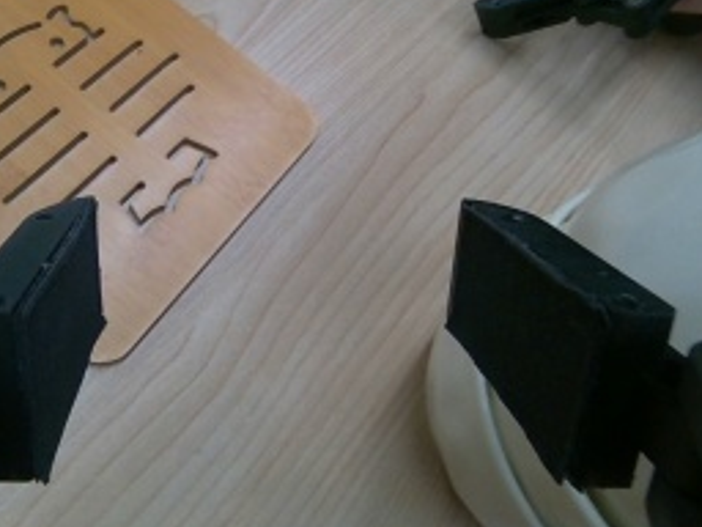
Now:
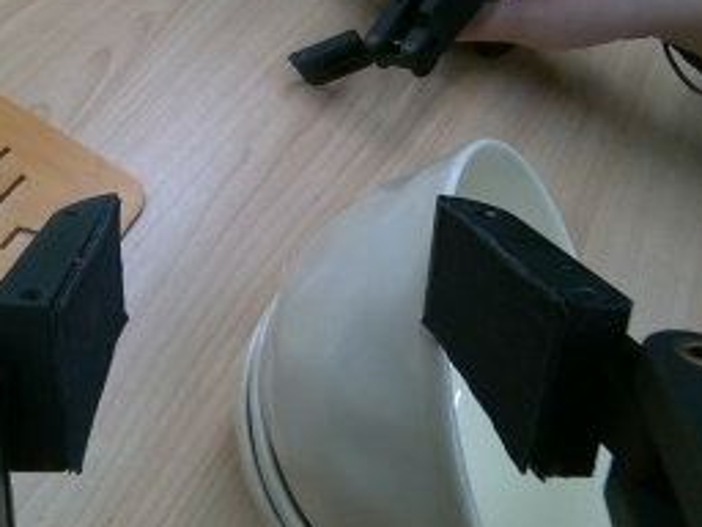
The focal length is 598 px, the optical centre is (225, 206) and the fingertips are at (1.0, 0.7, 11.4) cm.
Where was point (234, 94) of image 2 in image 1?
[409, 35]
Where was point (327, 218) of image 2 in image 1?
[503, 180]
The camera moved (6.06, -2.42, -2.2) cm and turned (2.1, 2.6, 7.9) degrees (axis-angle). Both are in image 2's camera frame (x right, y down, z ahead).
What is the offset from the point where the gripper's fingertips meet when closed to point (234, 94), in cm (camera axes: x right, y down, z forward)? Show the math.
Match in image 1: (409, 35)
Lens distortion: small
Corrected for the turn = (409, 35) rotated by (-2.1, -2.6, -7.9) degrees = (355, 39)
Disparity in x = 355 − 234 = 121 px
Pixels from centre = 355 − 225 = 130 px
Depth = (focal length × move right − pixels from centre × move ahead) ÷ disparity = (598 × 6.06 − 130 × (-2.2)) ÷ 121 = (3623.88 − (-286)) ÷ 121 = 3909.88 ÷ 121 = 32.3 cm
Right of the camera = (x − centre x) × depth ÷ focal length = (234 − 225) × 32.3 ÷ 598 = 0.5 cm
Down from the camera = (y − centre y) × depth ÷ focal length = (94 − 206) × 32.3 ÷ 598 = -6.0 cm
From the fingertips = (right, down, depth) − fingertips = (0.5, -6.0, 32.3) − (1.0, 0.7, 11.4) = (-0.5, -6.7, 20.9) cm
Between the fingers? no
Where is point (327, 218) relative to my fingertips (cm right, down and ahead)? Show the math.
Match in image 1: (503, 180)
Lens distortion: small
Corrected for the turn = (503, 180) rotated by (-2.1, -2.6, -7.9) degrees = (466, 167)
Disparity in x = 466 − 327 = 139 px
Pixels from centre = 466 − 225 = 241 px
Depth = (focal length × move right − pixels from centre × move ahead) ÷ disparity = (598 × 6.06 − 241 × (-2.2)) ÷ 139 = (3623.88 − (-530.2)) ÷ 139 = 4154.08 ÷ 139 = 29.9 cm
Right of the camera = (x − centre x) × depth ÷ focal length = (327 − 225) × 29.9 ÷ 598 = 5.1 cm
Down from the camera = (y − centre y) × depth ÷ focal length = (218 − 206) × 29.9 ÷ 598 = 0.6 cm
From the fingertips = (right, down, depth) − fingertips = (5.1, 0.6, 29.9) − (1.0, 0.7, 11.4) = (4.1, -0.1, 18.5) cm
Between the fingers? no
